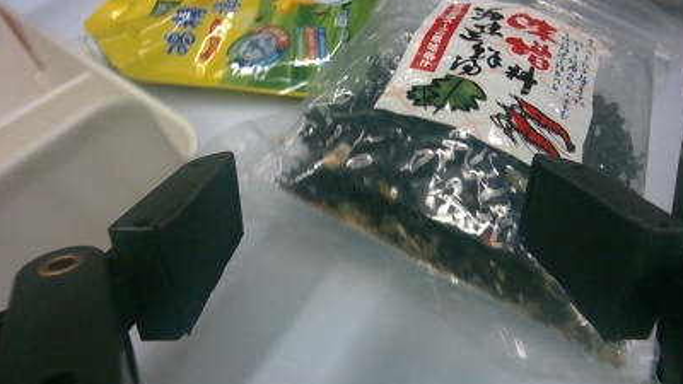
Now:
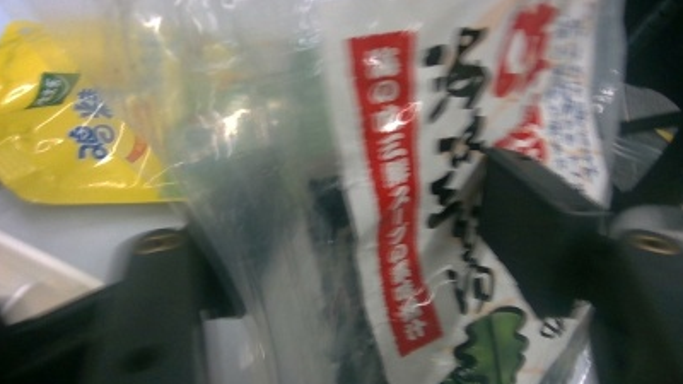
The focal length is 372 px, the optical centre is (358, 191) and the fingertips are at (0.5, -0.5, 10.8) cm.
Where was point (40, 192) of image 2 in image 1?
[136, 73]
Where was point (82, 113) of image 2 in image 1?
[177, 24]
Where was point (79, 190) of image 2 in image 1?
[162, 74]
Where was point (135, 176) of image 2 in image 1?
[201, 69]
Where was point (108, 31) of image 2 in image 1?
out of view
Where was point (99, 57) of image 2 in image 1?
out of view
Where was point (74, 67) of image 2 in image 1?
out of view
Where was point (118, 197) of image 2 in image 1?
[187, 81]
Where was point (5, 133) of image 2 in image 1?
[122, 33]
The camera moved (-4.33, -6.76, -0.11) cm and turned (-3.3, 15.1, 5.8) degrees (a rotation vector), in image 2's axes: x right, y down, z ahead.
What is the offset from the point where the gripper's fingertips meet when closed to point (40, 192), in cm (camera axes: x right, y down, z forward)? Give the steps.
Same point in image 1: (136, 73)
Lens distortion: small
Corrected for the turn = (136, 73) rotated by (3.3, -15.1, -5.8) degrees = (-50, 52)
Shift in y = 52 - 192 = -140 px
Pixels from centre = 52 - 191 = -139 px
Depth = (focal length * move down - pixels from centre * move ahead) / shift = (372 * (-6.76) - (-139) * (-0.11)) / (-140) = (-2514.72 - 15.29) / (-140) = -2530.01 / (-140) = 18.1 cm
Right of the camera ≈ -15.7 cm
Down from the camera ≈ 0.0 cm
Offset = (right, down, depth) - fingertips = (-15.7, 0.0, 18.1) - (0.5, -0.5, 10.8) = (-16.2, 0.5, 7.3) cm
Would the fingertips close on that exact spot? no
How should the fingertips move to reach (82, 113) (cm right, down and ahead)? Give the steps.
Same point in image 1: (177, 24)
Lens distortion: small
Corrected for the turn = (177, 24) rotated by (3.3, -15.1, -5.8) degrees = (3, -10)
Shift in y = -10 - 113 = -123 px
Pixels from centre = -10 - 191 = -201 px
Depth = (focal length * move down - pixels from centre * move ahead) / shift = (372 * (-6.76) - (-201) * (-0.11)) / (-123) = (-2514.72 - 22.11) / (-123) = -2536.83 / (-123) = 20.6 cm
Right of the camera ≈ -15.5 cm
Down from the camera ≈ -4.4 cm
Offset = (right, down, depth) - fingertips = (-15.5, -4.4, 20.6) - (0.5, -0.5, 10.8) = (-16.0, -3.9, 9.8) cm
Would the fingertips close on that exact spot? no
